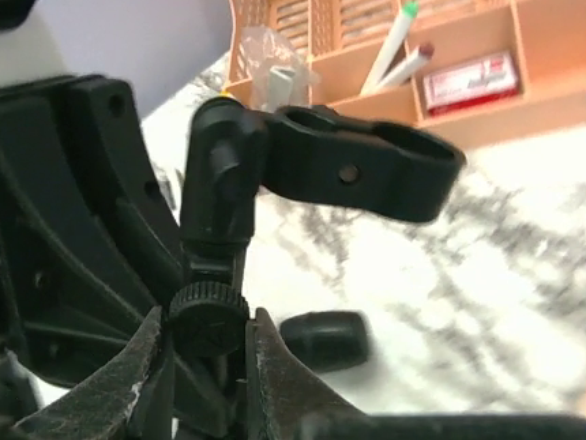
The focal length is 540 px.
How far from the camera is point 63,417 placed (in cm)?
7.1

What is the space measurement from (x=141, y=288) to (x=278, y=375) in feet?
0.30

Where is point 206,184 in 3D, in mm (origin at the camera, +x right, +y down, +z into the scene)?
(-21, -9, 131)

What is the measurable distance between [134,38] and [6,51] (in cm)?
54.1

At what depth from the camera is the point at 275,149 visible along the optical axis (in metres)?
0.14

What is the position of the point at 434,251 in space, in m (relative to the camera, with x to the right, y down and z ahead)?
(0.109, 0.025, 0.428)

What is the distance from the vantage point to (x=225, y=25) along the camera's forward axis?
28.77 inches

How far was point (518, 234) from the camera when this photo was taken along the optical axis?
1.354ft

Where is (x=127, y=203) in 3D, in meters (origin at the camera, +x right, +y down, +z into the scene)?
(-0.057, -0.006, 0.180)

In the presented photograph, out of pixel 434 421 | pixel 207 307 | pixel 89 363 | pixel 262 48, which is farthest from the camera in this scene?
pixel 262 48

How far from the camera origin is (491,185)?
446mm

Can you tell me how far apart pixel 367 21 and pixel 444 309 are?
37.0 centimetres

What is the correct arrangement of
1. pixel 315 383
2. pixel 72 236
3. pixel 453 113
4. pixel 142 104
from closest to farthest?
pixel 315 383
pixel 72 236
pixel 453 113
pixel 142 104

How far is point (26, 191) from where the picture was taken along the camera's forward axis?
0.15 meters

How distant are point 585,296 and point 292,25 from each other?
0.46m

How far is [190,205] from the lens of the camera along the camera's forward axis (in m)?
0.14

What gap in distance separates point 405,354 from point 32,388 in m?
0.35

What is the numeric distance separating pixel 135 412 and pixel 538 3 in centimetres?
45.6

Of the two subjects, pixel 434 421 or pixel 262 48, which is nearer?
pixel 434 421

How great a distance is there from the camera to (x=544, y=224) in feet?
1.35

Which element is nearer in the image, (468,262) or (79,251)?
(79,251)

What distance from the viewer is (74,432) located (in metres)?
0.07

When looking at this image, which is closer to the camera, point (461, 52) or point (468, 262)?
point (468, 262)
